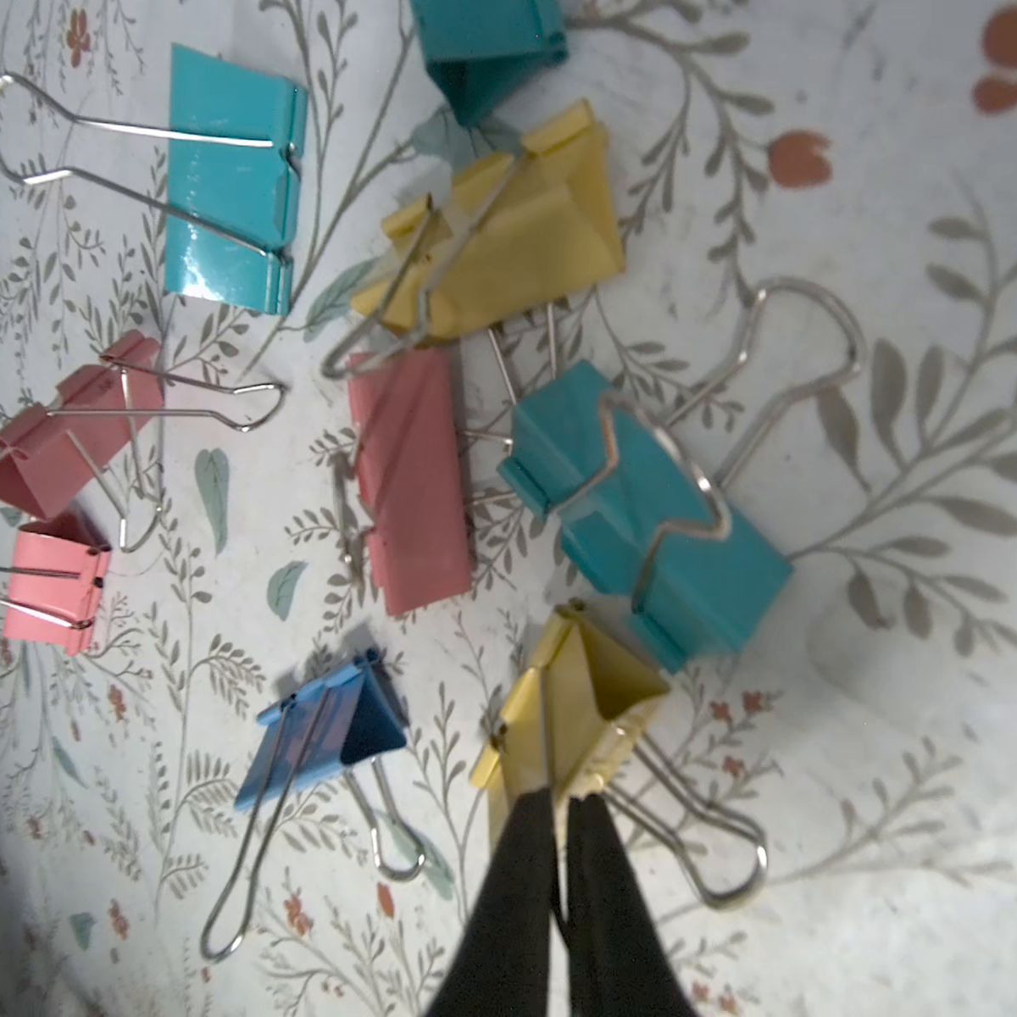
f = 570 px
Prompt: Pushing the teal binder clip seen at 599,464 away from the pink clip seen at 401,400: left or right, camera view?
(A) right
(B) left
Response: A

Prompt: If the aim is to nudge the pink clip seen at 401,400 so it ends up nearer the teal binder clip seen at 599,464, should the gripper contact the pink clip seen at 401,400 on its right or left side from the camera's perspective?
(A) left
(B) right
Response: A

